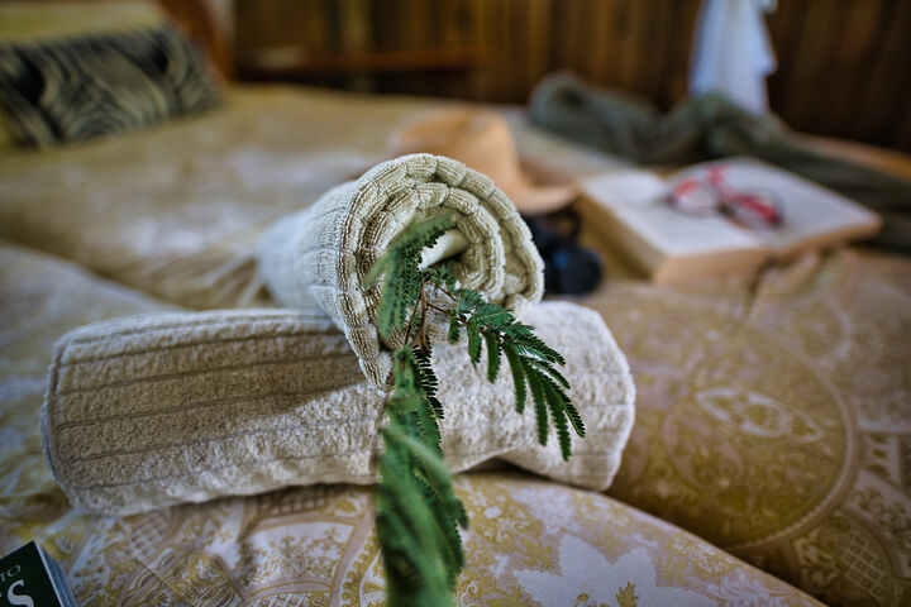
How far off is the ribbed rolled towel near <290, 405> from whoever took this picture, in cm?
That's 36.0 centimetres.
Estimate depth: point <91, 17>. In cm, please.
Close to 92.5 centimetres.
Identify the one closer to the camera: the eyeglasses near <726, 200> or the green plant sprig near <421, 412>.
I'd say the green plant sprig.
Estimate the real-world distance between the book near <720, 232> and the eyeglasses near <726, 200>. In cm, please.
6.2 centimetres or so.
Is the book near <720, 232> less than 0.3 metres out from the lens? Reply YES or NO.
NO.
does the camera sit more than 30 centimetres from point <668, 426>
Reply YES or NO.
YES.
